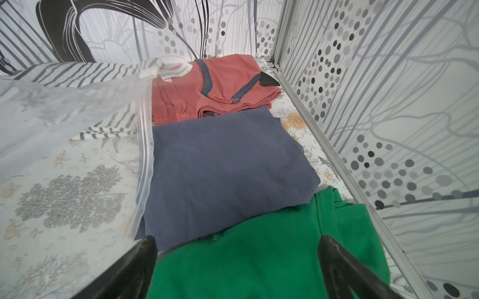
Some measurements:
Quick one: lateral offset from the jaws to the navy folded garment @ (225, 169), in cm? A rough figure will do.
left by 2 centimeters
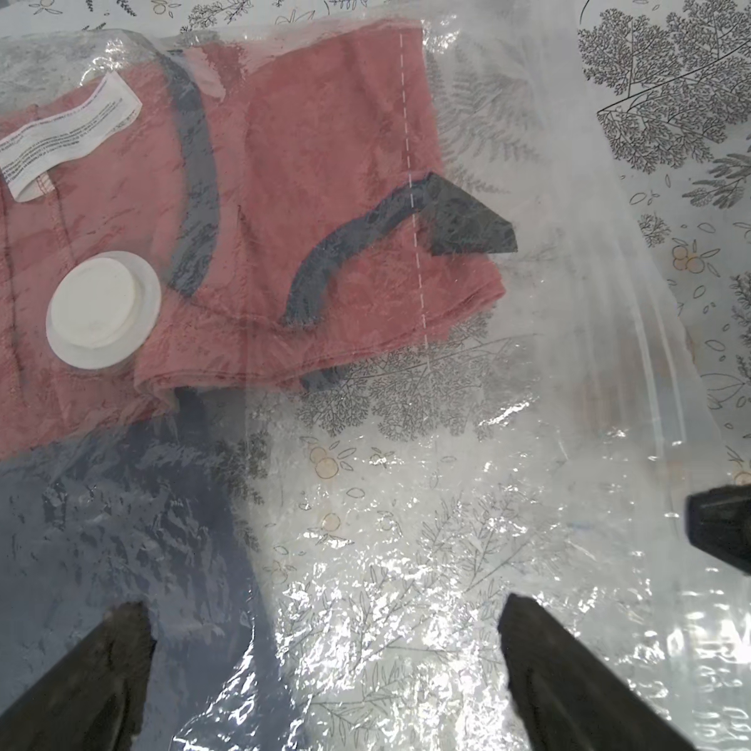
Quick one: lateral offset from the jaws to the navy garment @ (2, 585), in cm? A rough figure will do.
left by 15 centimeters
